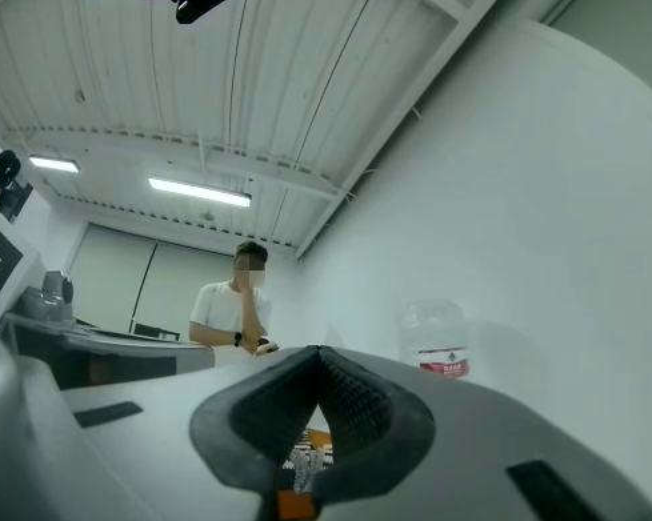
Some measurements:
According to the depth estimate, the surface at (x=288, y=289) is 3.50 meters from the camera.
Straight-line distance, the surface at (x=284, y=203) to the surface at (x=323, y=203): 0.53 meters.
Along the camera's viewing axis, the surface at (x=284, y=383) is 0.08 meters out.
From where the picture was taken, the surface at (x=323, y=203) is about 2.62 meters away.
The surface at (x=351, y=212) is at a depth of 2.22 meters.
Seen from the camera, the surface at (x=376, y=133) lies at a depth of 1.46 meters.
